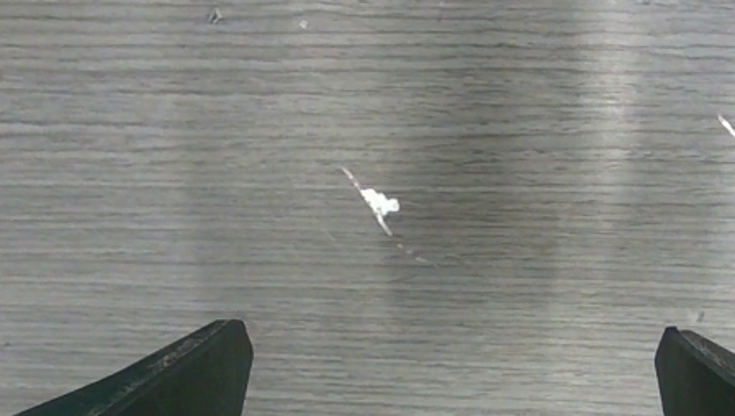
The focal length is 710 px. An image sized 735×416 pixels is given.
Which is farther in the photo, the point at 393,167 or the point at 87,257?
the point at 87,257

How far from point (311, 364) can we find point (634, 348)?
0.098m

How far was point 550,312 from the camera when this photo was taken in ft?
0.657

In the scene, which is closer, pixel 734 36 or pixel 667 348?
pixel 667 348

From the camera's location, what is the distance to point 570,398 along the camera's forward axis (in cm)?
20.4

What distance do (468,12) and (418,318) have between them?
88 mm

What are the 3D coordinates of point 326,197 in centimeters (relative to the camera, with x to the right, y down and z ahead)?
(-1.1, -0.3, 20.9)

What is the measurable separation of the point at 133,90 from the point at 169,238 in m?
0.044

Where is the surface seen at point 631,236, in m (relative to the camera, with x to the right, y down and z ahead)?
(0.074, 0.008, 0.191)

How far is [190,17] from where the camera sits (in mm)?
207

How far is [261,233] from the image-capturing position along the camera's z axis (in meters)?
0.215

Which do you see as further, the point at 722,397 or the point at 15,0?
the point at 15,0

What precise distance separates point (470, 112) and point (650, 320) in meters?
0.079

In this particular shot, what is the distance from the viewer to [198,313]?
0.225 m

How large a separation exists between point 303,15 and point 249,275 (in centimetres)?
7.7

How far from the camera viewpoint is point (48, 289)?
235 millimetres

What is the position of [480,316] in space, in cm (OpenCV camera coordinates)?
(3.4, 3.2, 20.5)

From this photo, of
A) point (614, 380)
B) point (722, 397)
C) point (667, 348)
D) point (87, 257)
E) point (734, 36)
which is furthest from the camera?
point (87, 257)

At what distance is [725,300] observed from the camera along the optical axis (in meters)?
0.188

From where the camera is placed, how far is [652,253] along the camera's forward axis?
190mm

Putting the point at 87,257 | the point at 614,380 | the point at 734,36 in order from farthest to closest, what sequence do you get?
the point at 87,257, the point at 614,380, the point at 734,36

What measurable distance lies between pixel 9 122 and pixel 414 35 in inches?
4.88

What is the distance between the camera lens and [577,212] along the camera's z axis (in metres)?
0.193
